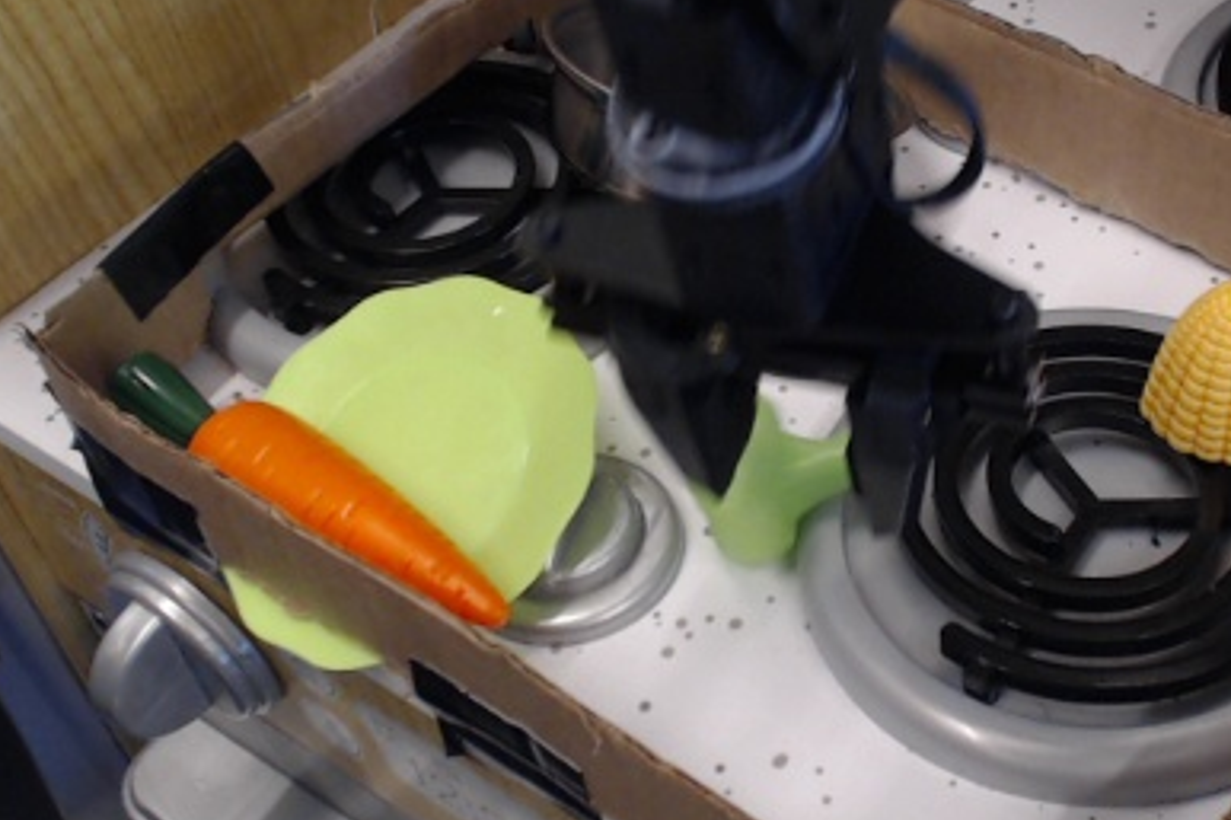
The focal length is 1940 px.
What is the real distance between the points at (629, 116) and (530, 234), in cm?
5.6
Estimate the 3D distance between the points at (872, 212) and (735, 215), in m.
0.04
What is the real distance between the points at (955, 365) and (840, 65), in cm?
7.4
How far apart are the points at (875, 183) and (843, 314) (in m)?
0.03
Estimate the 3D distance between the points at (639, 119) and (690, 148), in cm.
1.1
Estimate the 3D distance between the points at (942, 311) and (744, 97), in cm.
6.4
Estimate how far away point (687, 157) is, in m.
0.31
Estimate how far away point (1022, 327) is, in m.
0.34
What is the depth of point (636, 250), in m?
0.36
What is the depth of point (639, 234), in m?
0.36
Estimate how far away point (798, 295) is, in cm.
34.1
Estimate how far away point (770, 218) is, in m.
0.33
